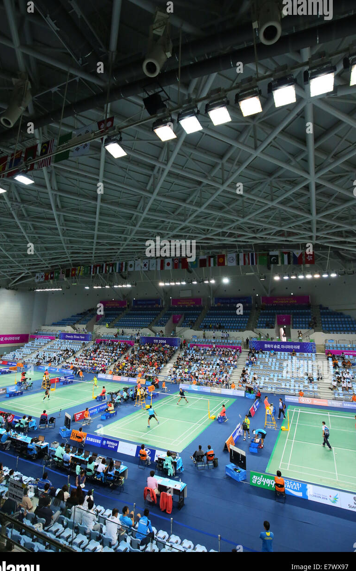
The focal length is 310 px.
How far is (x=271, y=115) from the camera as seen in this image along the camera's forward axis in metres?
11.6

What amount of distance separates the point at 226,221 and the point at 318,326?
2311 centimetres

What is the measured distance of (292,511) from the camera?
37.7ft

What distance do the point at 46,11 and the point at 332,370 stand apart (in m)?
34.8

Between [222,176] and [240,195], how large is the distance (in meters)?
4.09

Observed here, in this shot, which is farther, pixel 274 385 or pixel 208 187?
pixel 274 385

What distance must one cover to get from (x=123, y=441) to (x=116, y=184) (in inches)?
560

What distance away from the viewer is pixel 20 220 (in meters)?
23.8

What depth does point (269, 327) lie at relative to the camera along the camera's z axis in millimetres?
43034

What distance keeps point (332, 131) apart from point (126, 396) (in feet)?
81.1

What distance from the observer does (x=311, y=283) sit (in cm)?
4594

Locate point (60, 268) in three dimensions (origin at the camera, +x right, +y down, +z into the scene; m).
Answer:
(-18.39, -2.76, 47.30)

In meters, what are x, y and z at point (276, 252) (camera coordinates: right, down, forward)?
(10.16, -3.43, 31.85)

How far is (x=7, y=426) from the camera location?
1769 cm

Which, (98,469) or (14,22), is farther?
(98,469)

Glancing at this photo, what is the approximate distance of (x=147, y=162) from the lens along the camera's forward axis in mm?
16628

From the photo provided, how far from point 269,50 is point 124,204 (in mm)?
16622

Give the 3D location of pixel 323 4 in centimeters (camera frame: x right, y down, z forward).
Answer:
(325, -629, 664)

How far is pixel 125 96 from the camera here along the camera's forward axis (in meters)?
8.83

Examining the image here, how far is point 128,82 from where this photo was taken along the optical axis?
363 inches

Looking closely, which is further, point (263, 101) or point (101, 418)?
point (101, 418)
